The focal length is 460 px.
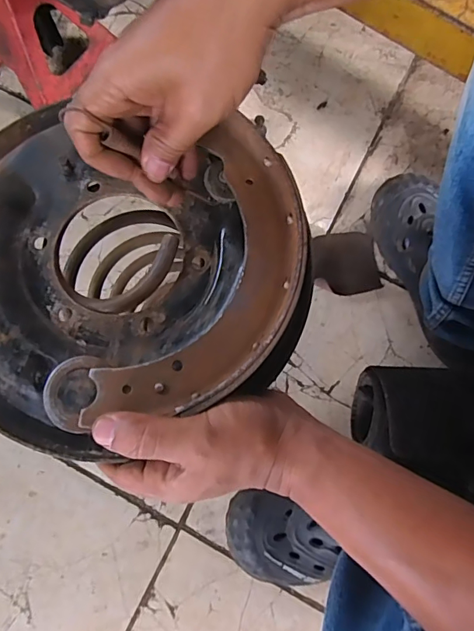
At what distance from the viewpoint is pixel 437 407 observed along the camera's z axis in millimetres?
424

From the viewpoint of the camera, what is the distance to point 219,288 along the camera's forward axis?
0.318m

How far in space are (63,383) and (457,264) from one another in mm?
365

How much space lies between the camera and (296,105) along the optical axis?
0.682 metres

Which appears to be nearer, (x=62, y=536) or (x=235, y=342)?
(x=235, y=342)

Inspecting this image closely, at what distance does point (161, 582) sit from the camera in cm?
57.7

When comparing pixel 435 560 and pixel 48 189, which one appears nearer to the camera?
pixel 435 560

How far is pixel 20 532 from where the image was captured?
1.877 ft

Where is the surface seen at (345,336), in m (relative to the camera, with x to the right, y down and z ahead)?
(0.146, 0.026, 0.636)

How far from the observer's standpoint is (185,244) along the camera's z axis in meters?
0.331

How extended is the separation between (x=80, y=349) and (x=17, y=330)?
0.042m

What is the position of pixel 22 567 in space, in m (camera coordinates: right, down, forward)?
(-0.258, 0.300, 0.570)

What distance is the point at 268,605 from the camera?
1.902ft

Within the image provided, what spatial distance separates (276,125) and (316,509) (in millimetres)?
564

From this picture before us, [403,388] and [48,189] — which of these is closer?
[48,189]

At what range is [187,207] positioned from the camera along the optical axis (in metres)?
0.338

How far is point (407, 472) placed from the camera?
27.1cm

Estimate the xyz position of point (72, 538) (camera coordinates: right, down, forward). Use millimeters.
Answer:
(-200, 266, 572)

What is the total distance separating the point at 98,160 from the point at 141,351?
0.418ft

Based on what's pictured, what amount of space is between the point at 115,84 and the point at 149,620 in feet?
1.935

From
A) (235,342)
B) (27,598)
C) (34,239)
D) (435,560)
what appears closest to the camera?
(435,560)

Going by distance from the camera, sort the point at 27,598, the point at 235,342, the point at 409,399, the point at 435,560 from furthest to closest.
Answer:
the point at 27,598 → the point at 409,399 → the point at 235,342 → the point at 435,560

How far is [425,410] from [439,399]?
19mm
